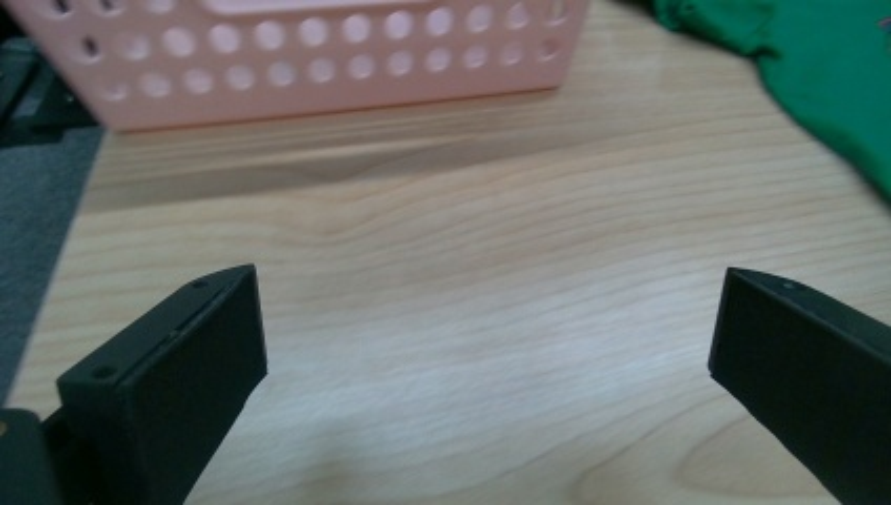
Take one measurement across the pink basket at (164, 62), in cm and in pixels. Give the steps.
Real span ≈ 19.2 cm
Edges: (55, 65), (568, 65)
Span in the image = 568 - 55 = 513 px
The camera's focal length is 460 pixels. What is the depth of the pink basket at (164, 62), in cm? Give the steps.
Depth = focal length · real span / span in the image = 460 · 19.2 / 513 = 17.2 cm
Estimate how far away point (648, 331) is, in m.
0.140
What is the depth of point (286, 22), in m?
0.159
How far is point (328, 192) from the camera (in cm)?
17.0
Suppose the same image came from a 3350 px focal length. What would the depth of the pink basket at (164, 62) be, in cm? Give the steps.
Depth = focal length · real span / span in the image = 3350 · 19.2 / 513 = 125.4 cm
